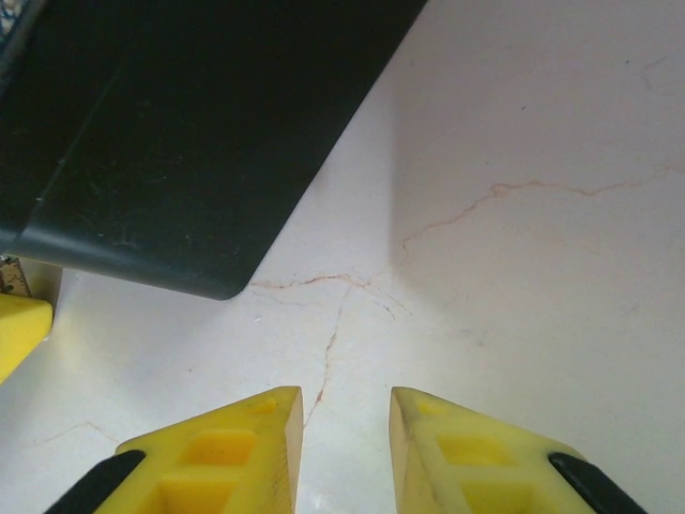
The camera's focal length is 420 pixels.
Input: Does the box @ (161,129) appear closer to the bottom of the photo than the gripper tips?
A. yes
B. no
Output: B.
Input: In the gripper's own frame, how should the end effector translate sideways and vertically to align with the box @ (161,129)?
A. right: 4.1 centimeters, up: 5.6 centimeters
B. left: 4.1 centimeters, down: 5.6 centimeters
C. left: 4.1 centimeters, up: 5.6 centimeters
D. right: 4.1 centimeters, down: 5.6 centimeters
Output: C.
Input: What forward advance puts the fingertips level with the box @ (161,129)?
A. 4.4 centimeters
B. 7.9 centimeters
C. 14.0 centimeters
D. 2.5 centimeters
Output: D.
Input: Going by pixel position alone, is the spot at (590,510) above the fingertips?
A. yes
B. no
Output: B.
